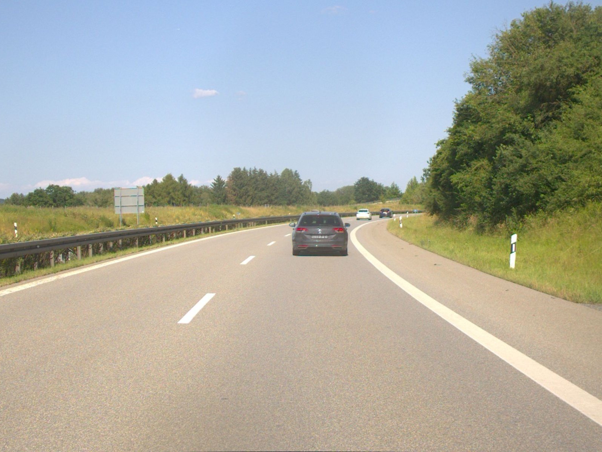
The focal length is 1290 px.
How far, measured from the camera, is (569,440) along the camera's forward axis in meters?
8.78

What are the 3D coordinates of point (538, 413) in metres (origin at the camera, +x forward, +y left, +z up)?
(9.76, -1.79, -1.40)

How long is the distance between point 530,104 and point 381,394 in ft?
161

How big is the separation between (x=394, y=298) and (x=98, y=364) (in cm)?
1007

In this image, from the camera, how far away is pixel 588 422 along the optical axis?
9385 millimetres

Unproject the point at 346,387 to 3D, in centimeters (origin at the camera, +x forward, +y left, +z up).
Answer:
(1094, -38, -136)

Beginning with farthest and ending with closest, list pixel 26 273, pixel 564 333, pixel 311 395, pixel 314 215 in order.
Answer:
pixel 314 215
pixel 26 273
pixel 564 333
pixel 311 395

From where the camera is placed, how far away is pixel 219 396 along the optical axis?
33.9 feet

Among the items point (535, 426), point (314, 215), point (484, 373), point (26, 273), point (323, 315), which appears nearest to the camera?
point (535, 426)

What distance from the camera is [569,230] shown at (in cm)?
4451

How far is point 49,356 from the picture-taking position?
13.0 meters

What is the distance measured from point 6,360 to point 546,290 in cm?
1387

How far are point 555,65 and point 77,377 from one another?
4633 centimetres

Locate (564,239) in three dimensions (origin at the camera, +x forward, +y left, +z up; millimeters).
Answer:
(44753, -9129, -456)

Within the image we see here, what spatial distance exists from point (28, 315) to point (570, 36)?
5019 centimetres

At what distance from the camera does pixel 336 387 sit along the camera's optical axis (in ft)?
36.0

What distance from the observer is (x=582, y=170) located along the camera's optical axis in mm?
44684

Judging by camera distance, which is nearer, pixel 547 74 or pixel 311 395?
pixel 311 395

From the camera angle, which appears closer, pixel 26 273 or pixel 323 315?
pixel 323 315

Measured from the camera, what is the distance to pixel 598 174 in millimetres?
44457

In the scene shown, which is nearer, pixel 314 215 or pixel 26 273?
pixel 26 273

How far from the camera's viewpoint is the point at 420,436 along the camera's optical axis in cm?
870

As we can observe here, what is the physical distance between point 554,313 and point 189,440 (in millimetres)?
11456
